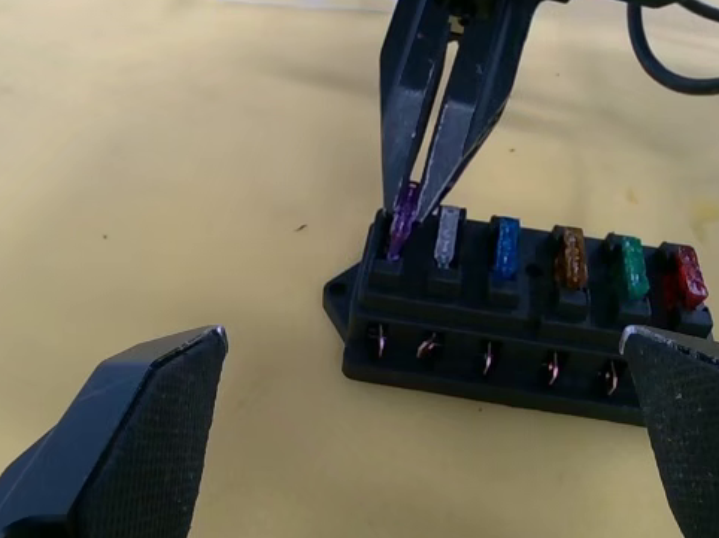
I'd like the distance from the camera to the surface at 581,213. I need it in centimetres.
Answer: 22 centimetres
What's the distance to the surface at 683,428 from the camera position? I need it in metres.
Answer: 0.08 metres
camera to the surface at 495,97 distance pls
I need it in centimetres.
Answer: 15 centimetres
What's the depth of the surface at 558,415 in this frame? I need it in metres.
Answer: 0.16 metres
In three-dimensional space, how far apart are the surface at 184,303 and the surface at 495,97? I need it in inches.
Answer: 4 inches
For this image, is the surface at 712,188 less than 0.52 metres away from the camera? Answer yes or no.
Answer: Yes
